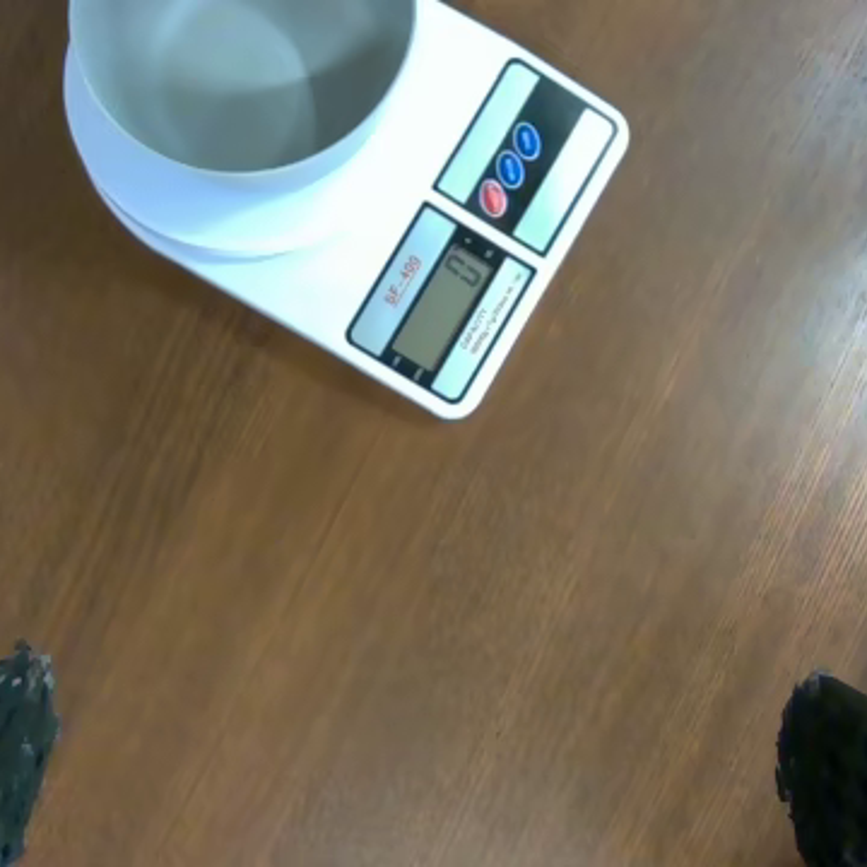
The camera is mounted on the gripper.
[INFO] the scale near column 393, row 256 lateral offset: left by 15 millimeters
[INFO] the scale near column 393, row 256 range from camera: 325 millimeters
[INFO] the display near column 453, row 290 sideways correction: right by 10 millimeters
